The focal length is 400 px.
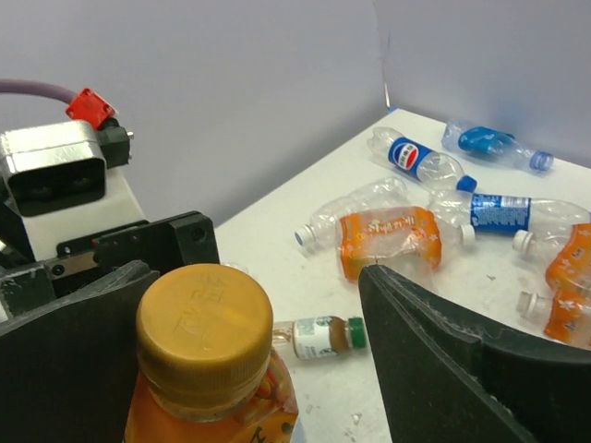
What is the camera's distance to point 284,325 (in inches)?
21.46

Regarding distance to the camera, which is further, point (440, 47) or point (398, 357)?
point (440, 47)

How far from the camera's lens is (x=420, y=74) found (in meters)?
0.865

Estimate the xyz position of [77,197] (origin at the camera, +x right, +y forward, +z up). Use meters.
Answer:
(-0.111, 0.195, 0.012)

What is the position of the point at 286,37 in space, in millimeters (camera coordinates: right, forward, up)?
(-18, 771, 355)

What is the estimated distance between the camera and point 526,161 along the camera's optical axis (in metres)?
0.709

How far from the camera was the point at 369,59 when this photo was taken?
0.912 m

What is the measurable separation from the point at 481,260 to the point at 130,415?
1.914 feet

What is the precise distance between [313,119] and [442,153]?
296 mm

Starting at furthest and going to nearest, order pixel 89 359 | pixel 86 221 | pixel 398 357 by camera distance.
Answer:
1. pixel 86 221
2. pixel 398 357
3. pixel 89 359

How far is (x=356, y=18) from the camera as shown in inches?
33.18

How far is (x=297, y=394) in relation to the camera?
0.522 meters

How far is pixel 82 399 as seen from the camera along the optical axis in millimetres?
88

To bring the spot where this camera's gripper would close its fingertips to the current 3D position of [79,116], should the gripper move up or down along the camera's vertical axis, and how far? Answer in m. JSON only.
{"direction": "up", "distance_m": 0.068}

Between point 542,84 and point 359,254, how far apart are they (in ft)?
1.359

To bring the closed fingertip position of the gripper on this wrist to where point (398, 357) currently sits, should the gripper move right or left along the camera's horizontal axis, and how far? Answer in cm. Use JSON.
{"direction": "right", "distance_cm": 4.3}

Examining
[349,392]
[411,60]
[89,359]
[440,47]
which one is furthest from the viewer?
[411,60]

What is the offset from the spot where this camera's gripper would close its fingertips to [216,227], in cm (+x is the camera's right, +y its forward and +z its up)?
(-16.0, 72.6, 0.5)

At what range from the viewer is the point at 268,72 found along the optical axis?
782 mm

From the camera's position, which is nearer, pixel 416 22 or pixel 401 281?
pixel 401 281

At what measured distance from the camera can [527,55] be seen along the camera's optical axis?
66.3 centimetres

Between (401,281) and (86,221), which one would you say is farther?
(86,221)

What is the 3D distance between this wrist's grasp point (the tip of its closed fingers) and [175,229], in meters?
0.074

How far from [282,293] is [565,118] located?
0.537 m

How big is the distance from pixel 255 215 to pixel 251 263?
5.14 inches

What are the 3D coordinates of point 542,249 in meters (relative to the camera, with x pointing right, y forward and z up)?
(0.329, 0.558, -0.038)

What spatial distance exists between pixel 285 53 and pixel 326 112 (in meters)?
0.175
